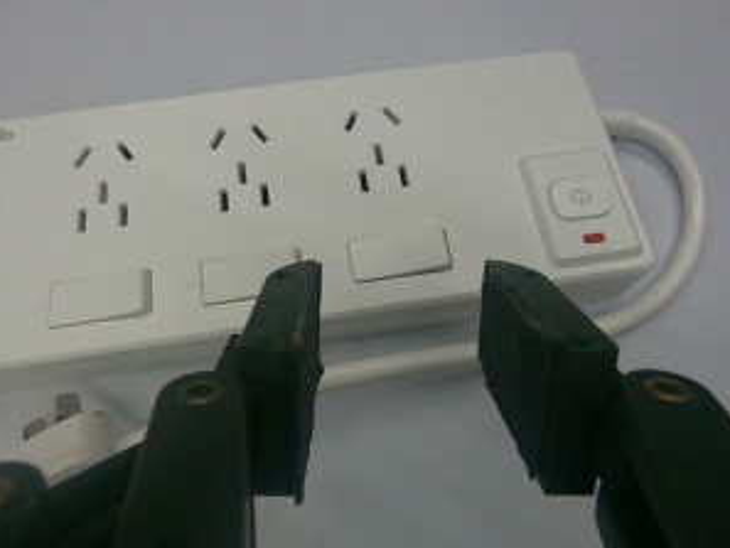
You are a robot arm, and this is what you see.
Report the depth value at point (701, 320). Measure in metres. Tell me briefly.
Somewhere near 0.179 meters.
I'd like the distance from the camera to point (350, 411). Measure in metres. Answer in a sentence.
I'd say 0.166 meters.
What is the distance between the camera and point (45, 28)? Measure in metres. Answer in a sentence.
The depth is 0.223 meters.
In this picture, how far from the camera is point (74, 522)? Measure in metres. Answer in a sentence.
Point (74, 522) sits about 0.062 meters away.
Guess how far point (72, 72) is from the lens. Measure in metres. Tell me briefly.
Depth: 0.214 meters.
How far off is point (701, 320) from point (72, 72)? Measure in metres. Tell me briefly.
~0.254 meters
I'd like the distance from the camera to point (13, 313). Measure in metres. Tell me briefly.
0.151 meters.
